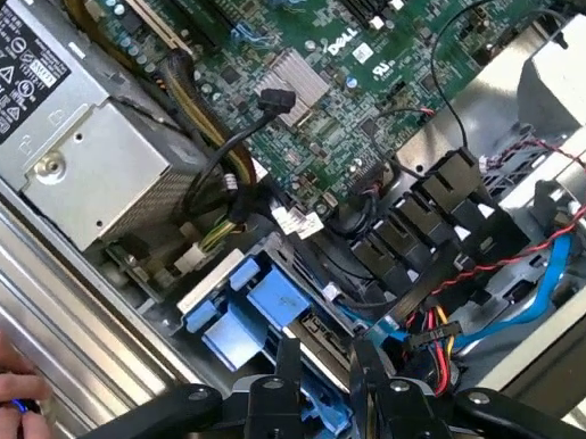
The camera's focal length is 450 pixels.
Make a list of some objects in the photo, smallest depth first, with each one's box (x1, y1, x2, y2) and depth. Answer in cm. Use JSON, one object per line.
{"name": "black cable connector", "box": [407, 322, 462, 349], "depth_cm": 19.5}
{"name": "blue cable", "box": [455, 234, 572, 348], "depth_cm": 23.3}
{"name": "black cable connector", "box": [226, 184, 256, 225], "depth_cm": 30.1}
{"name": "black cable connector", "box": [258, 89, 297, 116], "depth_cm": 30.1}

